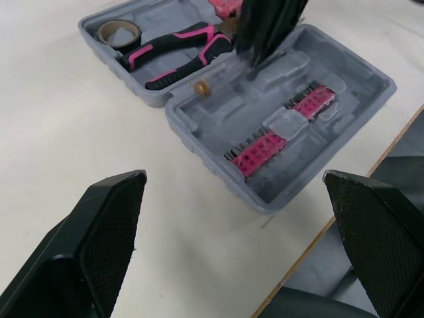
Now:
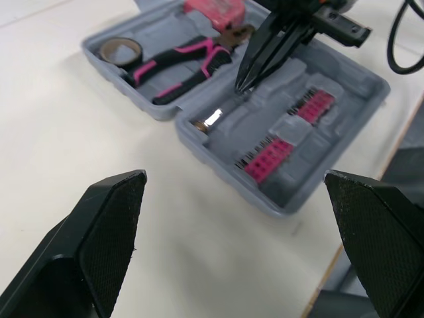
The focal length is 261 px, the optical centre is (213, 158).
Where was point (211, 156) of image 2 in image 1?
[199, 145]
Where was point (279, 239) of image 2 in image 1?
[262, 235]
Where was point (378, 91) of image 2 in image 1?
[383, 90]
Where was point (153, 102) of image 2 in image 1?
[146, 87]
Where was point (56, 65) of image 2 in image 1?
[53, 44]
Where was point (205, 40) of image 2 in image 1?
[206, 27]
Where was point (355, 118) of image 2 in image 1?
[355, 116]
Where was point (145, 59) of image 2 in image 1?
[143, 43]
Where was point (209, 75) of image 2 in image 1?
[207, 62]
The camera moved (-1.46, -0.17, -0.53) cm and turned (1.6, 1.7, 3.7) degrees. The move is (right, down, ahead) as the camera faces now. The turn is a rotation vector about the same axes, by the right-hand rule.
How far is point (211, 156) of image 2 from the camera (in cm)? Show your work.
Same point in image 1: (199, 145)
Lens distortion: small
Without the rotation = (199, 145) rotated by (-1.6, -1.7, -3.7) degrees = (191, 153)
Parallax in x = 191 - 211 = -20 px
Pixels from centre = 191 - 213 = -22 px
Depth = (focal length · move right - pixels from centre · move ahead) / parallax = (261 · (-1.46) - (-22) · (-0.53)) / (-20) = (-381.06 - 11.66) / (-20) = -392.72 / (-20) = 19.6 cm
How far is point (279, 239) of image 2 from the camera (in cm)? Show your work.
Same point in image 1: (262, 235)
Lens distortion: small
Without the rotation = (262, 235) rotated by (-1.6, -1.7, -3.7) degrees = (260, 239)
Parallax in x = 260 - 279 = -19 px
Pixels from centre = 260 - 213 = 47 px
Depth = (focal length · move right - pixels from centre · move ahead) / parallax = (261 · (-1.46) - 47 · (-0.53)) / (-19) = (-381.06 - (-24.91)) / (-19) = -356.15 / (-19) = 18.7 cm
